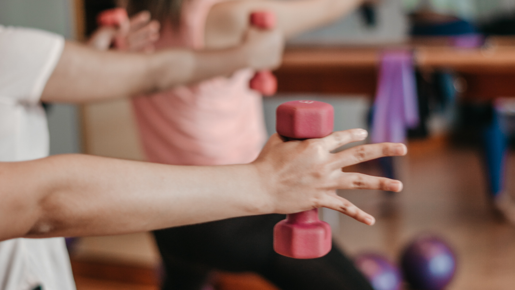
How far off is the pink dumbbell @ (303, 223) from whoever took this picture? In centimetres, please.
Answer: 70.4
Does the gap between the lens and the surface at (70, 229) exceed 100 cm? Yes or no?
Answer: No.
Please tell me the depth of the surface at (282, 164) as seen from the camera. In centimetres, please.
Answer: 66.5
